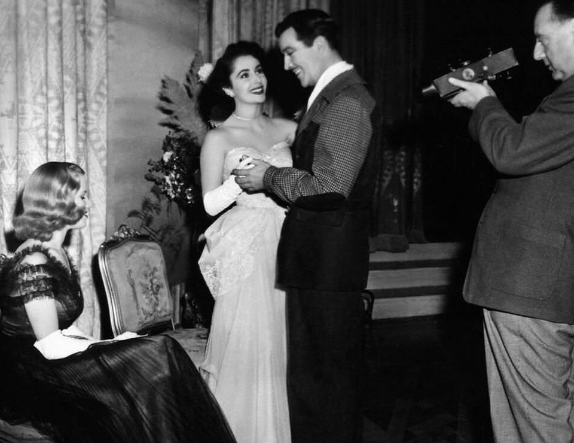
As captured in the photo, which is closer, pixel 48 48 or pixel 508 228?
pixel 508 228

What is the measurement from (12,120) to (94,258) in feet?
2.78

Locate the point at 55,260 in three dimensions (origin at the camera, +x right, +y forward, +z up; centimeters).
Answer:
(-79, 248, -13)

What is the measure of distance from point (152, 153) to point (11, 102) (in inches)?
50.0

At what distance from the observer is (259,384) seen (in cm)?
285

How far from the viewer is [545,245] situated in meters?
1.97

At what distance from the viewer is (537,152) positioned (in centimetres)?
189

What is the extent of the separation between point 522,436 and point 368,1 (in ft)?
15.8

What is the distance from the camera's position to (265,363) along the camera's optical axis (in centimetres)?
285

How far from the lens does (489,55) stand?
2.10 metres

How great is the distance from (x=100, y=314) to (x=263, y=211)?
134 centimetres

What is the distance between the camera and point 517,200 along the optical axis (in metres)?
2.04

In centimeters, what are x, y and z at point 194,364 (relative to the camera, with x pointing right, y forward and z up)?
(-35, 267, -53)

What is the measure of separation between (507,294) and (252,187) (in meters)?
1.01

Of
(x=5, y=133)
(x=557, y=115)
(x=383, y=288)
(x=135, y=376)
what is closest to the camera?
(x=557, y=115)

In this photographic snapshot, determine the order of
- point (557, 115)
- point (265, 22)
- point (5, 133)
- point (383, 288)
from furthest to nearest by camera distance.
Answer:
point (383, 288) → point (265, 22) → point (5, 133) → point (557, 115)

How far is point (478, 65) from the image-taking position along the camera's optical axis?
6.90 feet

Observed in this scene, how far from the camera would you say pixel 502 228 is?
80.9 inches

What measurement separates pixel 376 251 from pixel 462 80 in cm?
436

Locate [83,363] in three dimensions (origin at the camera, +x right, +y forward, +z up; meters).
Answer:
(-0.67, 2.38, -0.47)

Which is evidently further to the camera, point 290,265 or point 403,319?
point 403,319

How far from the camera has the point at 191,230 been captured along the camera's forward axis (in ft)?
14.9

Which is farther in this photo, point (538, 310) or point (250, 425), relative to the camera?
point (250, 425)
